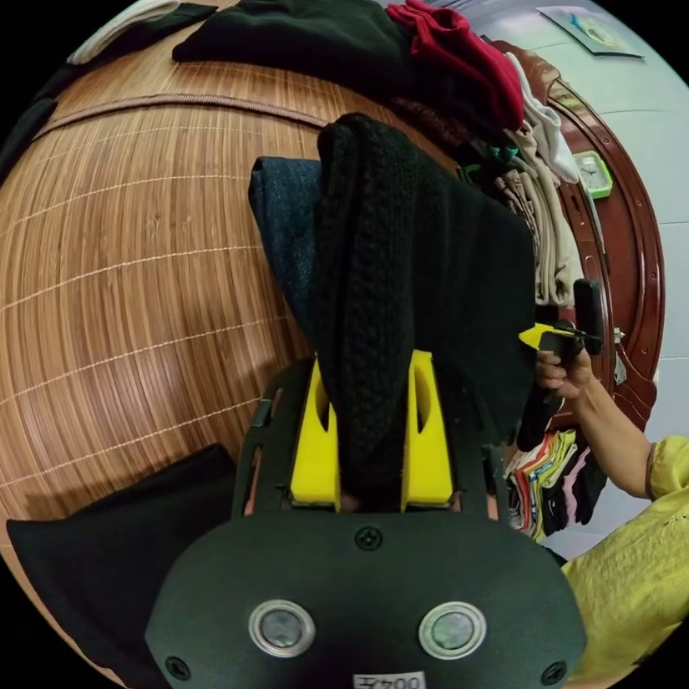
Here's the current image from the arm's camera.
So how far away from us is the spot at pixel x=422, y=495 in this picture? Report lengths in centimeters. Roughly 5.7 cm
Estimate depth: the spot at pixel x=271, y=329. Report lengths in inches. Roughly 7.0 in
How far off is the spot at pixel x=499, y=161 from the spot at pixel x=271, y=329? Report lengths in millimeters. Roughly 578 mm
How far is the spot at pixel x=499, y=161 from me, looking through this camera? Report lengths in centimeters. Roughly 35.3 cm
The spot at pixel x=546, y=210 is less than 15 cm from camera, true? No
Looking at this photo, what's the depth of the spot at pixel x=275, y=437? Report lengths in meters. Roughly 0.076 m
